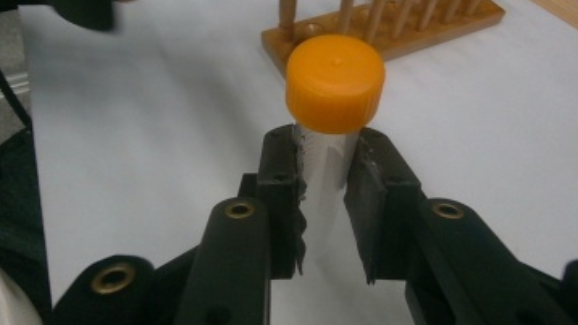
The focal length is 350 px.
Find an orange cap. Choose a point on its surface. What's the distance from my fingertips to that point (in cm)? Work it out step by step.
Where the fingertips would meet: pixel (315, 164), depth: about 11.2 cm
Orange cap: pixel (335, 65), depth: about 6.3 cm
Ahead = object depth - fingertip depth = 6.3 - 11.2 = -4.9 cm
Right of the fingertips: about 0.0 cm
Down from the fingertips: about -2.1 cm
Distance = sqrt(ahead^2 + right^2 + down^2) = sqrt((-4.9)^2 + 0.0^2 + (-2.1)^2) = 5.3 cm
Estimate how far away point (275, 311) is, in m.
0.191
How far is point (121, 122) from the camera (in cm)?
26.5
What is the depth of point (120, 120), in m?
0.266
